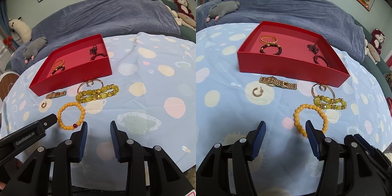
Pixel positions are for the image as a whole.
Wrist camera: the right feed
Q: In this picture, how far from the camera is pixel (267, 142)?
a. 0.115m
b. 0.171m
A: a
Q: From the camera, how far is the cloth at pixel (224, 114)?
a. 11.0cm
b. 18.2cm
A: a
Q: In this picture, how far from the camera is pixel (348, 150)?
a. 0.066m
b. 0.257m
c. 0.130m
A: a
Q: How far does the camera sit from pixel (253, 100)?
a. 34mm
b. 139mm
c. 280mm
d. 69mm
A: b
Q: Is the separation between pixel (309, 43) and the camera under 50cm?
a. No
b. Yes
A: b
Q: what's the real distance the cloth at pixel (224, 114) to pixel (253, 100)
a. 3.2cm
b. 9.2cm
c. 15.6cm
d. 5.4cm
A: d
